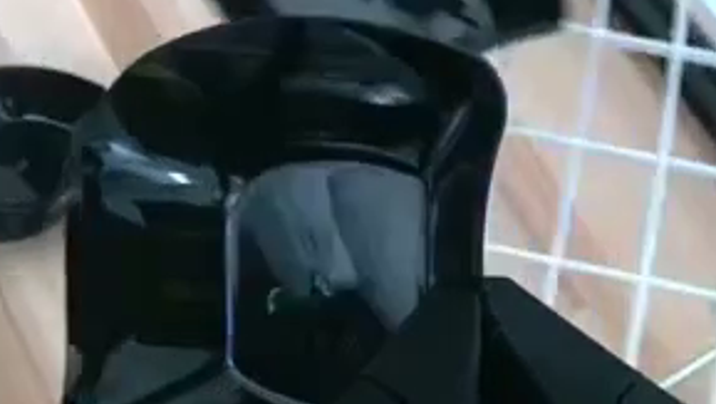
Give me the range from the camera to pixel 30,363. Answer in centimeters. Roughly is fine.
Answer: Roughly 38 centimeters from the viewpoint.
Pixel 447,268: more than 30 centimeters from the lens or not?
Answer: No.
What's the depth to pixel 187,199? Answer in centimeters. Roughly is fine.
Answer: Approximately 13 centimeters.
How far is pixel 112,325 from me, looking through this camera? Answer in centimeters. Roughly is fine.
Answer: Depth: 13 centimeters.
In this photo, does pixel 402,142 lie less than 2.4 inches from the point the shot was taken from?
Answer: No.
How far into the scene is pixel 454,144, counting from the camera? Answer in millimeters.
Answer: The depth is 124 millimeters.
